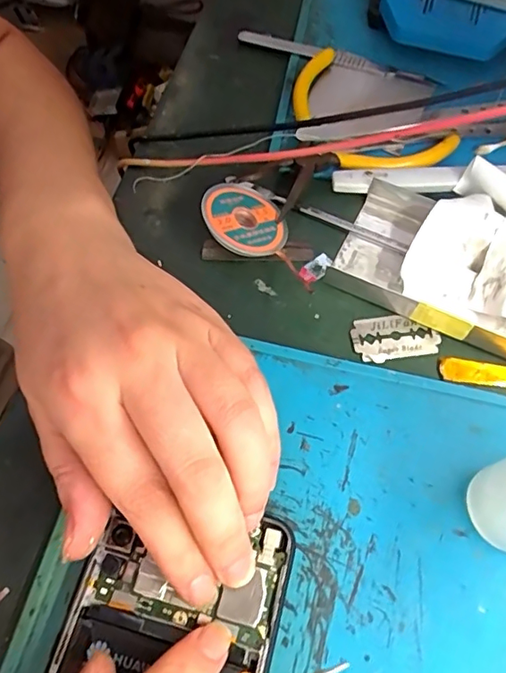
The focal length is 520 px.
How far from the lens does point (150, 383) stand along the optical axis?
175mm

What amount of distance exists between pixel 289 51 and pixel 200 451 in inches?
10.95

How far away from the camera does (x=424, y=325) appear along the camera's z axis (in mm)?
252

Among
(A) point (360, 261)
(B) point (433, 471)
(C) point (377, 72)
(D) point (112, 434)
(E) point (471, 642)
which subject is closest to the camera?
(D) point (112, 434)

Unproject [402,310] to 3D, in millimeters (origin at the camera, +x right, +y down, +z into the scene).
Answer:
(73, -13, 254)

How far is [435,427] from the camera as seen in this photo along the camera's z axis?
23.0 cm

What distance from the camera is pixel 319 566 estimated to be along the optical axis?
0.205 m

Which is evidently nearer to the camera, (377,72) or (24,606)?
(24,606)

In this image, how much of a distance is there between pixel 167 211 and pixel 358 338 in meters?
0.121

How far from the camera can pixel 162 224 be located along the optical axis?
10.99 inches

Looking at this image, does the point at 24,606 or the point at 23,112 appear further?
the point at 23,112

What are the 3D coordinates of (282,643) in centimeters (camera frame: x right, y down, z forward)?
(1.1, 11.4, 19.3)

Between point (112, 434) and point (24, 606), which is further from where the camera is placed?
point (24, 606)

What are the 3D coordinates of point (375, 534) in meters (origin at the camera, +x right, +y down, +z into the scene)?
(0.050, 0.080, 0.211)

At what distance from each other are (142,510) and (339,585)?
8.5cm

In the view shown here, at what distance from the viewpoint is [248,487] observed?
18.3 cm

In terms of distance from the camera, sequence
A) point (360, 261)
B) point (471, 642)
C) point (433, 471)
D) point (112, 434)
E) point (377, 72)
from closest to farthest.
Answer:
1. point (112, 434)
2. point (471, 642)
3. point (433, 471)
4. point (360, 261)
5. point (377, 72)

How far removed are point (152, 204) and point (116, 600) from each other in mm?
191

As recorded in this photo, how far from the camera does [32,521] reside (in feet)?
0.692

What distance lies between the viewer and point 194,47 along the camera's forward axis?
1.079 feet

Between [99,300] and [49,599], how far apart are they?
0.378ft

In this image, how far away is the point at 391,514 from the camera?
214 millimetres

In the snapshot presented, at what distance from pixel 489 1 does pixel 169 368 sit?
1.017 ft
